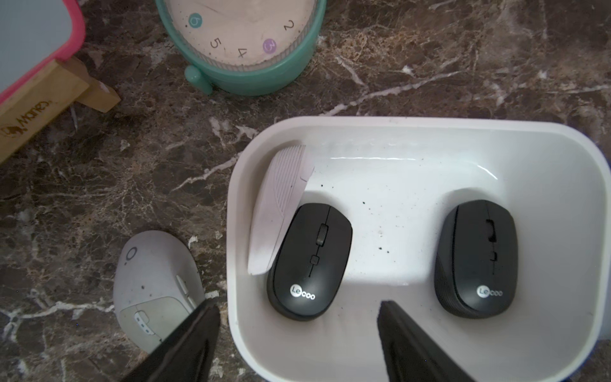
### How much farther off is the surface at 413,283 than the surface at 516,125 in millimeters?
71

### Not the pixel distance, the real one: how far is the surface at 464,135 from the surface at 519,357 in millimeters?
156

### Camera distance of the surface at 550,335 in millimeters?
154

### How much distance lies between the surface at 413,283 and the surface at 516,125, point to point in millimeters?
140

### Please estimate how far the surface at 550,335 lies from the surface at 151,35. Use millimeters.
384

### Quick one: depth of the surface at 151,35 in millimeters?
187

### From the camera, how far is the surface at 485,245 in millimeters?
176

